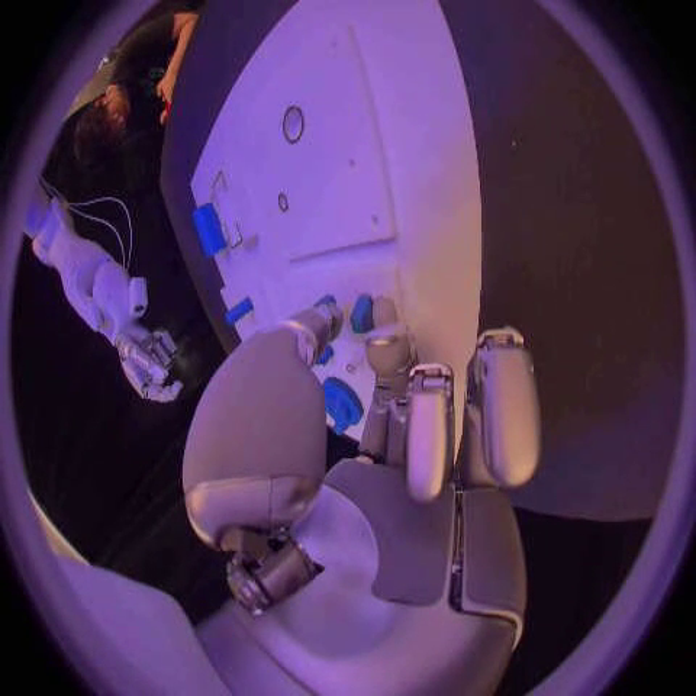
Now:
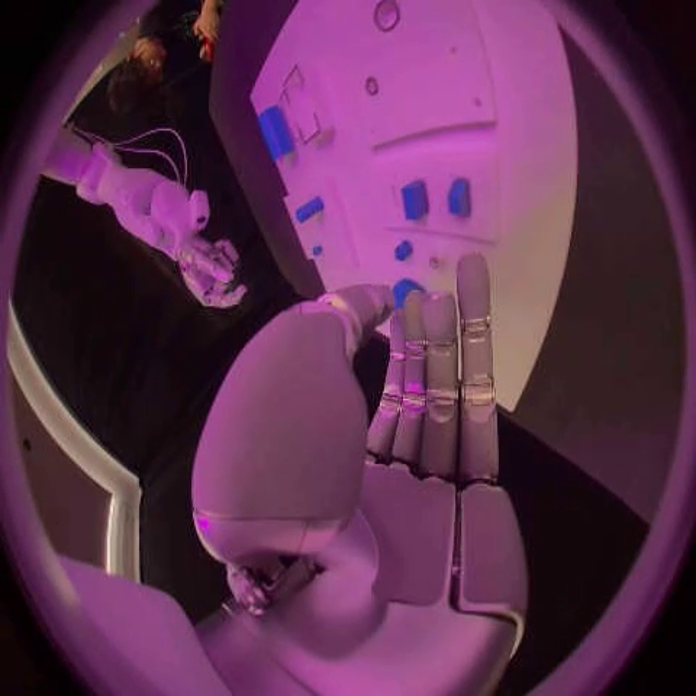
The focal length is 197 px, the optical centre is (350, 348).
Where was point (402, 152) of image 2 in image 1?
[313, 267]
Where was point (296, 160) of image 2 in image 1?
[229, 258]
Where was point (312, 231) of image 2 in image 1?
[246, 328]
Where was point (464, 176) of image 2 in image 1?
[368, 292]
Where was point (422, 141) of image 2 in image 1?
[330, 257]
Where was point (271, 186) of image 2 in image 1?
[211, 277]
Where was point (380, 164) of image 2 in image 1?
[296, 277]
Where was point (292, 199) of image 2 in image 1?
[228, 293]
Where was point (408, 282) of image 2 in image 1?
[333, 379]
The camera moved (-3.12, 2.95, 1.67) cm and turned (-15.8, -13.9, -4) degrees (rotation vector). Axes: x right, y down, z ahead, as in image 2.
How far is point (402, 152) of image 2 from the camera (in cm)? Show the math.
Same point in image 1: (313, 267)
Lens distortion: too large to triangulate
Estimated depth ≈ 12.8 cm
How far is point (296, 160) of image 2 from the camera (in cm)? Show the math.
Same point in image 1: (229, 258)
Lens distortion: too large to triangulate
Estimated depth ≈ 22.6 cm
